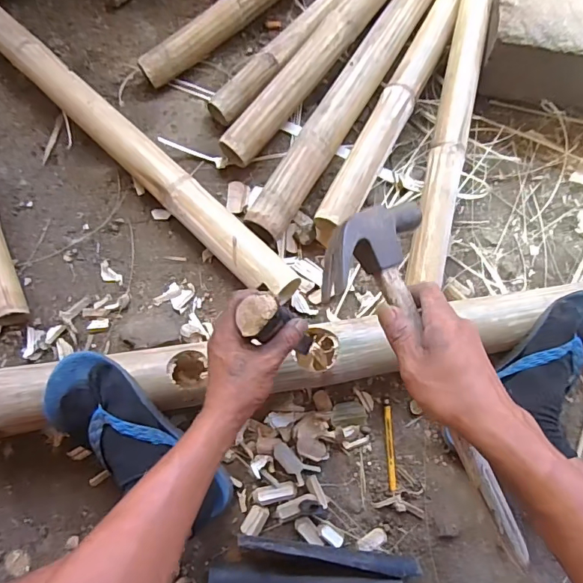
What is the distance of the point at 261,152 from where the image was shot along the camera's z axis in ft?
2.294

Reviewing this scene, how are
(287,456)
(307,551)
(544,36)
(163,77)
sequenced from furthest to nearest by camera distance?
(163,77)
(544,36)
(287,456)
(307,551)

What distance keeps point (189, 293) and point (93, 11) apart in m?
0.549

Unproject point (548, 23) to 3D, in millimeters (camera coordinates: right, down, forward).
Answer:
(355, -367, 648)

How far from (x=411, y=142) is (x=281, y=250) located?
28.3cm

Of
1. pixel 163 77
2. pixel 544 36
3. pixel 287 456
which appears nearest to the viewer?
pixel 287 456

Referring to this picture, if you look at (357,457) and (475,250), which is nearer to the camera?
(357,457)

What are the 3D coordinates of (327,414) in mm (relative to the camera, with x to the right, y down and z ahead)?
(48, 163, 591)

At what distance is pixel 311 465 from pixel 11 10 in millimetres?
881

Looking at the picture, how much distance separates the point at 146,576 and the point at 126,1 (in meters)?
0.871

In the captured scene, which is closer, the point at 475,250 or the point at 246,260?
the point at 246,260

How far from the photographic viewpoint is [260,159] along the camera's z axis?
0.708 metres

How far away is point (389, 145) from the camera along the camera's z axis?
674 millimetres

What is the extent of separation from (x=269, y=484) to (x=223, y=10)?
28.07 inches

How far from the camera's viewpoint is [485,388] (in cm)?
32.5

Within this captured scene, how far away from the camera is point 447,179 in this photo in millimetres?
633

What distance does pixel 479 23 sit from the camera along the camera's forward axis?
68.8 cm

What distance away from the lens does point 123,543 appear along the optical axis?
0.309 m

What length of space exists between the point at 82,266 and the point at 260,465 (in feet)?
1.236

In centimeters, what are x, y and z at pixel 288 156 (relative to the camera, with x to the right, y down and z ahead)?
(-0.3, -18.2, 64.6)

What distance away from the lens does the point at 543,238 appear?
70.4 cm

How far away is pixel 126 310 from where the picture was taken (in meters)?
0.636
